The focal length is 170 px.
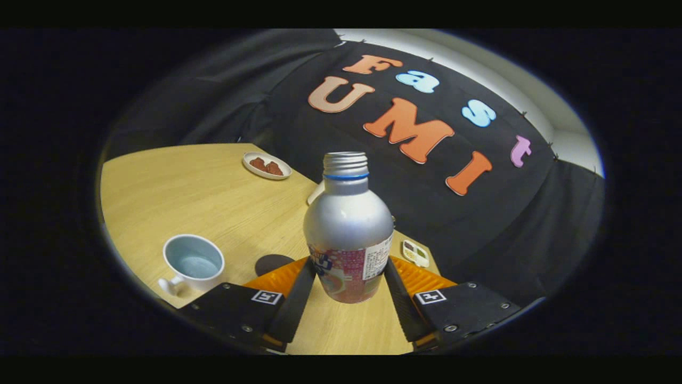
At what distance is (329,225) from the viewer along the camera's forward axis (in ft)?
0.34

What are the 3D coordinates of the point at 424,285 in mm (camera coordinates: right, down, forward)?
(52, 69, 89)

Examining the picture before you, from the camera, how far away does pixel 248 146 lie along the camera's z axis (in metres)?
0.77

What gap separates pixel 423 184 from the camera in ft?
2.57

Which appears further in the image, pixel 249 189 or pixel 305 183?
pixel 305 183

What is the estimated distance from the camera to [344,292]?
130mm

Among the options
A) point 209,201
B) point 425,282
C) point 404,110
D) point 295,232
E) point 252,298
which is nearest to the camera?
point 252,298

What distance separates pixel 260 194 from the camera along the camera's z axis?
0.49m

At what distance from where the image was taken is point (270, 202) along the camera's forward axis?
49.0cm

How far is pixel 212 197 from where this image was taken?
33.2 cm

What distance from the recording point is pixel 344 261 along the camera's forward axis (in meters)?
0.11

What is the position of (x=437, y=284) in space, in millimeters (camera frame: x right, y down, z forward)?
(61, 68, 87)

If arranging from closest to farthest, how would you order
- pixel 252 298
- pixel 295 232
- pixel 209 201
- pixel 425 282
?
pixel 252 298
pixel 425 282
pixel 209 201
pixel 295 232

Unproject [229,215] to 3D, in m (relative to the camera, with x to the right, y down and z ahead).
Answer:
(-0.272, 0.055, 0.332)

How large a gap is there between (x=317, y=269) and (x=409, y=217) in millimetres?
775

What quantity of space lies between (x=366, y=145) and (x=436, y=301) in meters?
0.83

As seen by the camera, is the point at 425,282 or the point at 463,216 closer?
the point at 425,282

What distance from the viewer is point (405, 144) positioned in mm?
774

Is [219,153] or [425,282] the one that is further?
[219,153]

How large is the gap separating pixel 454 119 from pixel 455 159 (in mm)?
254

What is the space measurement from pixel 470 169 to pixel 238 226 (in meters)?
1.00

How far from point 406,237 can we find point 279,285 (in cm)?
83.9

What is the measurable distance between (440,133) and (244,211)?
909mm
